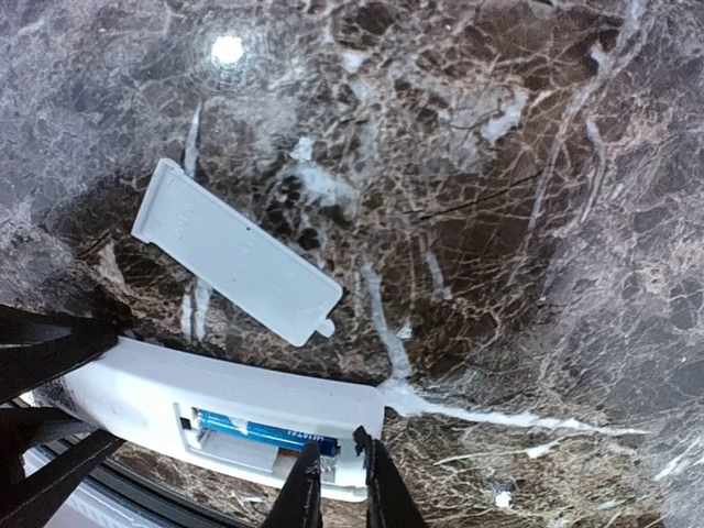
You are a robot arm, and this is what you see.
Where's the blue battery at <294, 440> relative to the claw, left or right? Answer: Left, as far as I can tell.
